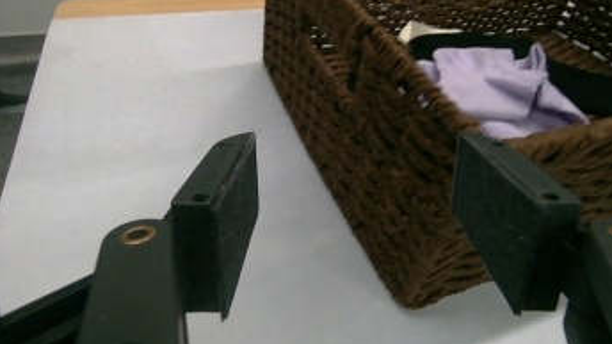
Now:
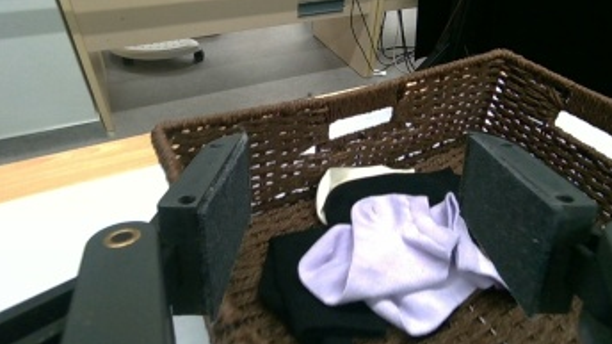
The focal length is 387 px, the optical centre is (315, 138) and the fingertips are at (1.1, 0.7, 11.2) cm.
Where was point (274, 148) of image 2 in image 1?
out of view
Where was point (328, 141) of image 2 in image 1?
out of view
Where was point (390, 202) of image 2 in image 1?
[471, 53]
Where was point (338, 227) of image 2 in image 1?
[423, 62]
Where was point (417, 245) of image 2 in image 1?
[500, 83]
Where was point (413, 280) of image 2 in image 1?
[496, 110]
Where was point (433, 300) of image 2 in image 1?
[512, 130]
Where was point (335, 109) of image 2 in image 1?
out of view
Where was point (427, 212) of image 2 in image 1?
[511, 62]
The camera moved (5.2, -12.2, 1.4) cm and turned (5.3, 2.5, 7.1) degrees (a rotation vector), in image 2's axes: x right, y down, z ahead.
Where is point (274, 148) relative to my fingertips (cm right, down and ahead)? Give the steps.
Same point in image 1: out of view, so can't triangulate
Estimated depth ≈ 35.0 cm
Right of the camera = (x − centre x) × depth / focal length = (274 − 315) × 35.0 / 387 = -3.7 cm
Down from the camera = (y − centre y) × depth / focal length = (148 − 138) × 35.0 / 387 = 0.9 cm
Offset = (right, down, depth) − fingertips = (-3.7, 0.9, 35.0) − (1.1, 0.7, 11.2) = (-4.8, 0.2, 23.8) cm
Would the fingertips close on that exact spot? no
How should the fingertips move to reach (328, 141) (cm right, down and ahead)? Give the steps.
Same point in image 1: out of view, so can't triangulate
Estimated depth ≈ 37.6 cm
Right of the camera = (x − centre x) × depth / focal length = (328 − 315) × 37.6 / 387 = 1.3 cm
Down from the camera = (y − centre y) × depth / focal length = (141 − 138) × 37.6 / 387 = 0.3 cm
Offset = (right, down, depth) − fingertips = (1.3, 0.3, 37.6) − (1.1, 0.7, 11.2) = (0.2, -0.4, 26.4) cm
Would the fingertips close on that exact spot? no
